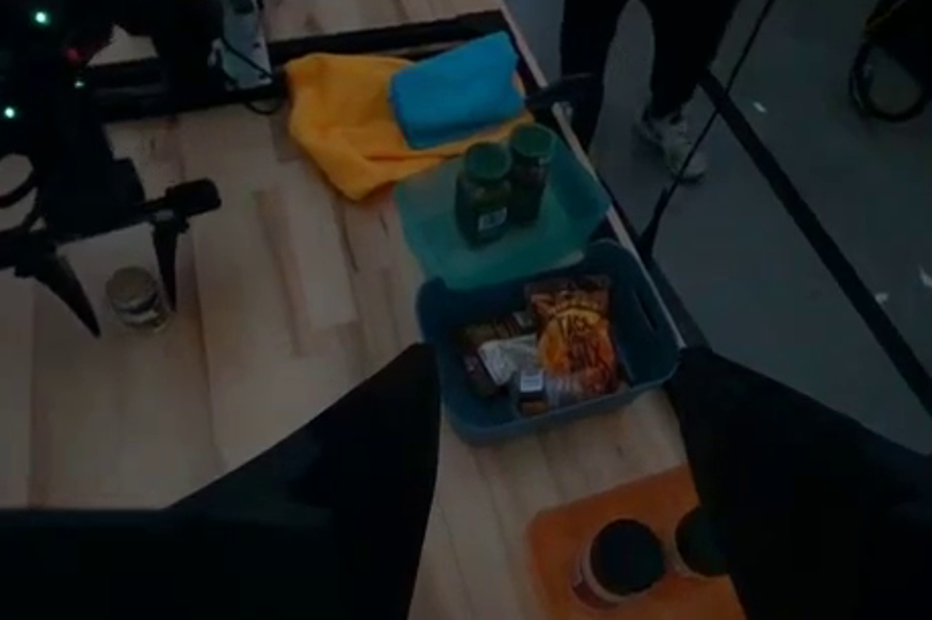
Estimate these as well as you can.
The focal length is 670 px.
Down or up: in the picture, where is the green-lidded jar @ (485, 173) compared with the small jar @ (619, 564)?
up
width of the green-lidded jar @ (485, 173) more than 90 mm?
no
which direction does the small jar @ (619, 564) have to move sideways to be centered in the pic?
left
